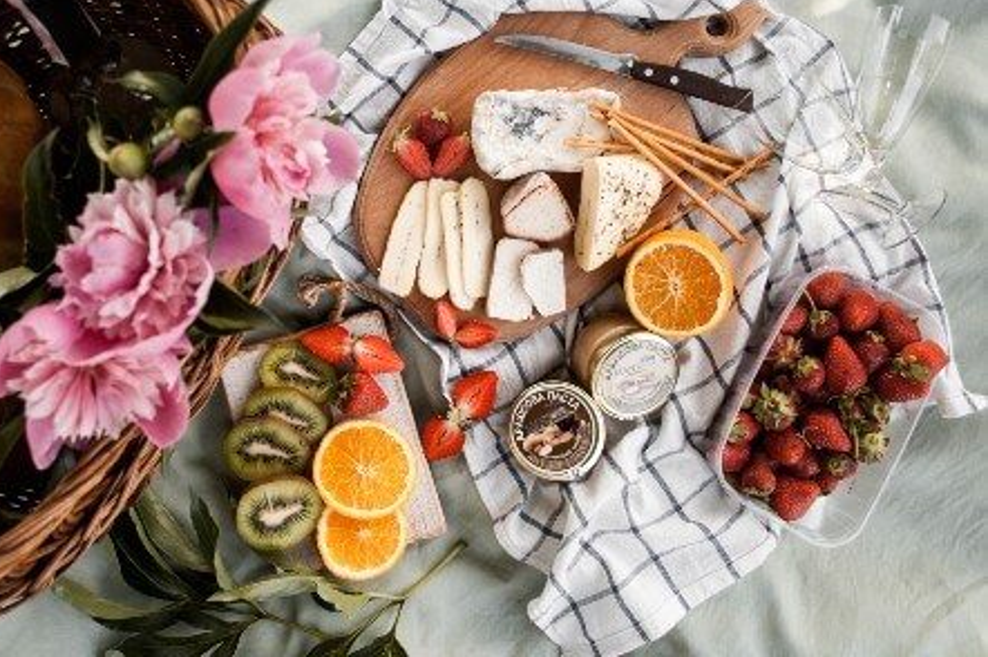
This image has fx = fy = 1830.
What is the depth value of the small glass jar at x=624, y=367? Answer: 1.26 m
How far off is the clear plastic container at x=868, y=477 from whoever took this picture? Answer: 1.28 m
Estimate depth: the container of strawberries at x=828, y=405. Answer: 1.28 m
What's the camera's distance to the blue cheese wedge at x=535, y=130? Answer: 1.26 m
Judging from the image, how far is the surface at x=738, y=244 from the small glass jar at x=624, y=367? Answer: 0.12 m
distance camera the cheese knife Answer: 1.27 m
